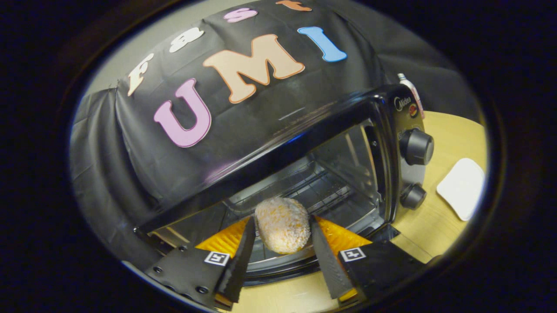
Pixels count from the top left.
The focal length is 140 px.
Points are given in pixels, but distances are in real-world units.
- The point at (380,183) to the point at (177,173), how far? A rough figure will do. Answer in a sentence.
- The point at (177,173) lies at a distance from the point at (380,183) of about 0.78 metres.
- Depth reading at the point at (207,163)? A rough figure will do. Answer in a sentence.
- The range from the camera to the point at (207,163) is 0.58 metres.
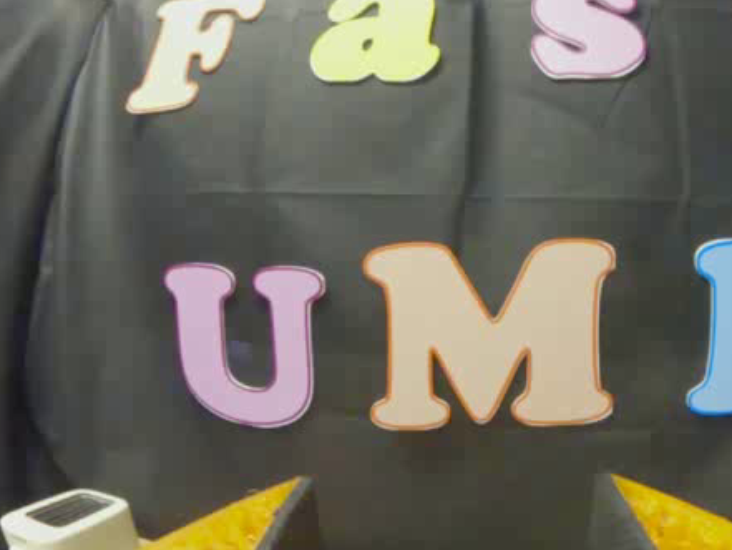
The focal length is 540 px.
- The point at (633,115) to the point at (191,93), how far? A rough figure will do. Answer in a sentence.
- The point at (191,93) lies at a distance from the point at (633,115) of about 0.77 metres.
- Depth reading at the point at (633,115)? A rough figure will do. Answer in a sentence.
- The range from the camera to the point at (633,115) is 0.71 metres.
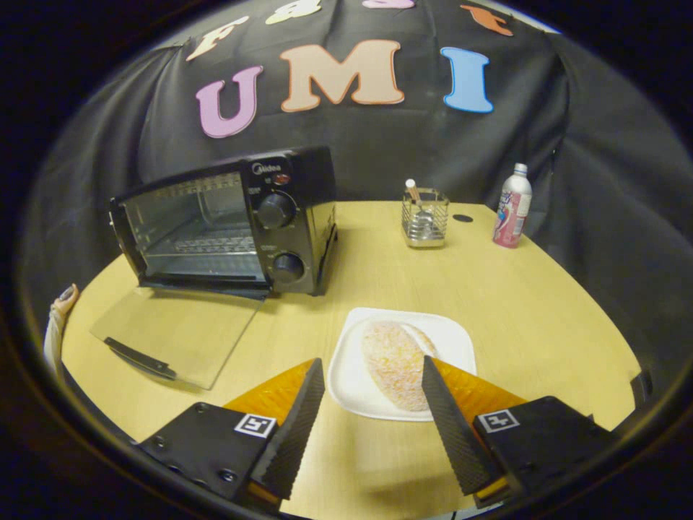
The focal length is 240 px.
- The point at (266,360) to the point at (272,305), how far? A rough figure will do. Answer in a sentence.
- The point at (272,305) lies at a distance from the point at (266,360) of about 0.10 metres.
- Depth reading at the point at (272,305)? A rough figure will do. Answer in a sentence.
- The range from the camera to the point at (272,305) is 0.31 metres.
